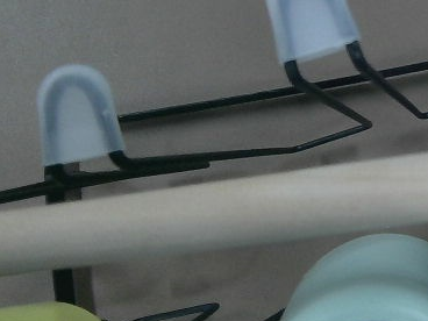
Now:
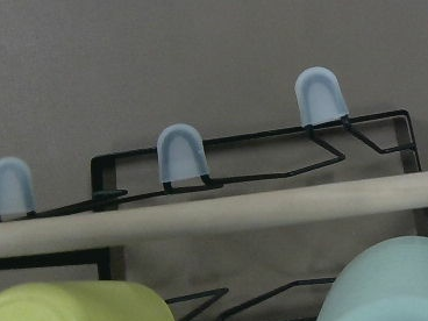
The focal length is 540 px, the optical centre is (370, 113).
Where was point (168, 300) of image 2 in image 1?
[142, 317]
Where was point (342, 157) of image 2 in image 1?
[368, 124]
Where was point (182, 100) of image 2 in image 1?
[158, 55]
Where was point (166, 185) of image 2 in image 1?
[56, 170]
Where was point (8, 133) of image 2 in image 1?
out of view
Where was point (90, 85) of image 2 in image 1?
[45, 39]
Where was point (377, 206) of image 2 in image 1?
[414, 210]
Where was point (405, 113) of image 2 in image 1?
out of view
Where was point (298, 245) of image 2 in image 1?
[311, 245]
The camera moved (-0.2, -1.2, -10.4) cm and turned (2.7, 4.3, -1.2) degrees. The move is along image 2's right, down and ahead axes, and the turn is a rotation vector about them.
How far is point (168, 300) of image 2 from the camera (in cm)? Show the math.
Match in image 1: (142, 317)
Lens distortion: small
With the camera's turn undone = (142, 317) rotated by (-2.7, -4.3, 1.2) degrees = (83, 349)
Parallax in x = 83 - 168 = -85 px
Pixels from centre = 83 - 370 = -287 px
Depth = (focal length · move right - pixels from centre · move ahead) / parallax = (540 · (-0.2) - (-287) · (-10.4)) / (-85) = (-108 - 2984.8) / (-85) = -3092.8 / (-85) = 36.4 cm
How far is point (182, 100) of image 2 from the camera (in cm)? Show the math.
Match in image 1: (158, 55)
Lens distortion: small
With the camera's turn undone = (158, 55) rotated by (-2.7, -4.3, 1.2) degrees = (112, 74)
Parallax in x = 112 - 182 = -70 px
Pixels from centre = 112 - 370 = -258 px
Depth = (focal length · move right - pixels from centre · move ahead) / parallax = (540 · (-0.2) - (-258) · (-10.4)) / (-70) = (-108 - 2683.2) / (-70) = -2791.2 / (-70) = 39.9 cm
